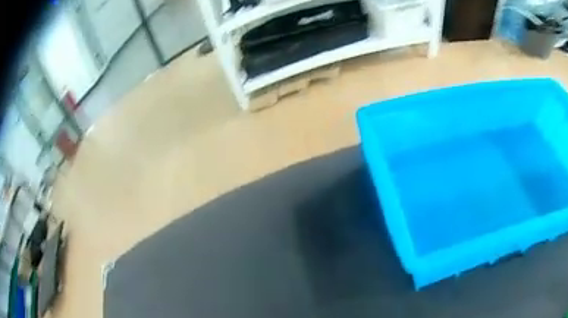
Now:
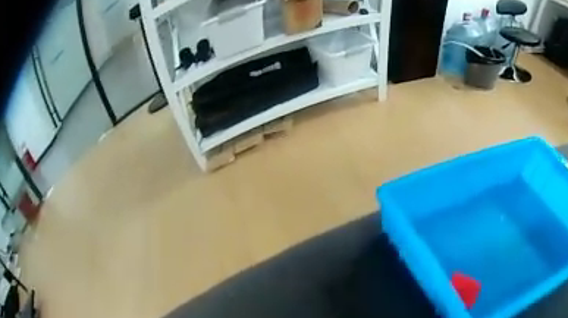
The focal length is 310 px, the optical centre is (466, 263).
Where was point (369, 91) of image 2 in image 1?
[419, 47]
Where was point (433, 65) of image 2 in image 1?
[489, 28]
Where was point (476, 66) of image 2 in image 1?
[533, 34]
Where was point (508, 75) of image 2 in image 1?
[566, 48]
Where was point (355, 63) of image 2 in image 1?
[408, 18]
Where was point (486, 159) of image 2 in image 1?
[485, 93]
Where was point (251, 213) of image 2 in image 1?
[286, 153]
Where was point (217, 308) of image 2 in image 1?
[203, 223]
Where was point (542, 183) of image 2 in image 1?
[553, 131]
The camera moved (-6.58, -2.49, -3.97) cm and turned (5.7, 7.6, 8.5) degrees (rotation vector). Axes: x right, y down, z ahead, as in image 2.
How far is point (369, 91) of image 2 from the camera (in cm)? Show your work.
Match in image 1: (419, 47)
Lens distortion: too large to triangulate
Depth ~ 159.3 cm
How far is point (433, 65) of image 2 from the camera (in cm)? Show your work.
Match in image 1: (489, 28)
Lens distortion: too large to triangulate
Depth ~ 170.7 cm
